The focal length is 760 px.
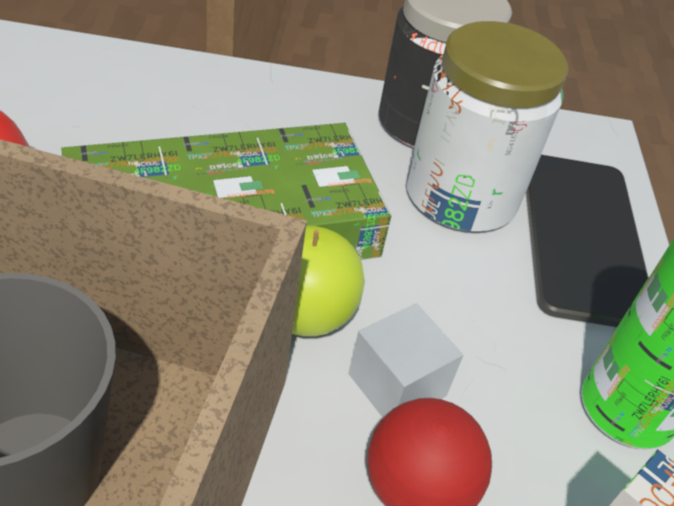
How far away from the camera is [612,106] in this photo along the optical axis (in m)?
2.06

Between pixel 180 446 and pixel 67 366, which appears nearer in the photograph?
pixel 67 366

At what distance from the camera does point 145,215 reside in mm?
325

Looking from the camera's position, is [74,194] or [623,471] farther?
[623,471]

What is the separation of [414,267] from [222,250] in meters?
0.17

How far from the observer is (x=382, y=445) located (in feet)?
1.10

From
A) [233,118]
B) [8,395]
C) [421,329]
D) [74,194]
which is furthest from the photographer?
[233,118]

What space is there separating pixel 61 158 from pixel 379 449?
0.18m

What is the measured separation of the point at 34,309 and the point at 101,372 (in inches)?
1.64

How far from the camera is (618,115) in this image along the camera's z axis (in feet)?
6.67

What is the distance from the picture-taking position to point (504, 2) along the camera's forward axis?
0.51 meters

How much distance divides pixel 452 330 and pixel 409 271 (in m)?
0.05

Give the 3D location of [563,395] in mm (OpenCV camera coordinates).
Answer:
(124, 78, 420)

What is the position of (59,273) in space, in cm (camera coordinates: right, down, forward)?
(-13.4, 1.0, 36.8)

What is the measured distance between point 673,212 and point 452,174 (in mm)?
1494

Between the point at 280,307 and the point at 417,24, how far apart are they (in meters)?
0.26

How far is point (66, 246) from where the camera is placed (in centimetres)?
35.3

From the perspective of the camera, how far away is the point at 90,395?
340 millimetres

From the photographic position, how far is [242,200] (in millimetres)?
441

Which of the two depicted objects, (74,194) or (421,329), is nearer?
(74,194)

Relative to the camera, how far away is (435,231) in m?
0.50

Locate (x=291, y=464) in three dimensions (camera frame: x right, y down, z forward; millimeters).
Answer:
(-22, 102, 371)

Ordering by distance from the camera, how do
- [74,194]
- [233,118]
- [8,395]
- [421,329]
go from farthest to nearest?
[233,118], [421,329], [8,395], [74,194]
